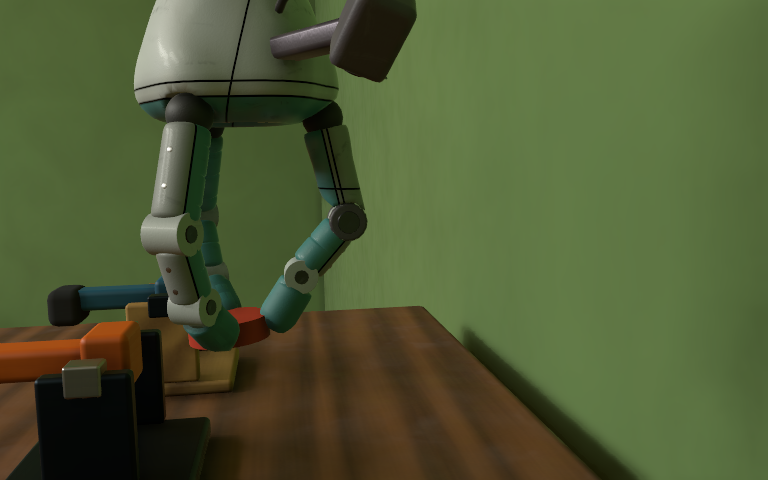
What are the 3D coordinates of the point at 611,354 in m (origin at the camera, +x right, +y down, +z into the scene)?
(0.170, 0.085, 0.528)

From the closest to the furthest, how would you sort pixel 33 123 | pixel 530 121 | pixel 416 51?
pixel 530 121 < pixel 416 51 < pixel 33 123

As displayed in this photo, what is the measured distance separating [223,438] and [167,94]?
1.052ft

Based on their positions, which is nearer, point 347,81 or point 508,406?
point 508,406

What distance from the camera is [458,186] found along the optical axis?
3.121 feet

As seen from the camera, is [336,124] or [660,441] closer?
[336,124]

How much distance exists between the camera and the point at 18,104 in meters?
3.574

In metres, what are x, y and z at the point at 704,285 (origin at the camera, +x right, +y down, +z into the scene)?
(0.185, 0.026, 0.409)

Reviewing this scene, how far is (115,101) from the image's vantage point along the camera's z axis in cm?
364.2

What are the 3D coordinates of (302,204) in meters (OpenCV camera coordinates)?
(-0.443, -0.193, 3.844)

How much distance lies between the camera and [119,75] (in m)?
3.632

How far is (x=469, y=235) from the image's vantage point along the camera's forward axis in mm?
906

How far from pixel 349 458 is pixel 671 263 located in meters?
0.240

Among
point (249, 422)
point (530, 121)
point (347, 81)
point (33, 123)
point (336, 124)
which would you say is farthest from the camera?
point (33, 123)

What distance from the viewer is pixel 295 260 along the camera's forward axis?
0.921 feet

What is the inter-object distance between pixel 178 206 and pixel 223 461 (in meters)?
0.277

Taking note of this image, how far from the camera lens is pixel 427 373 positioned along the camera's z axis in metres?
0.639

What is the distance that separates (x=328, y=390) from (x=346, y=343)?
154mm

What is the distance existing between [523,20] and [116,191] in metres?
3.375

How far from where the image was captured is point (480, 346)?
0.876m

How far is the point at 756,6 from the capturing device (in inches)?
14.02

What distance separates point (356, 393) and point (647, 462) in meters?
0.230

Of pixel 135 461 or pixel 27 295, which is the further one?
pixel 27 295
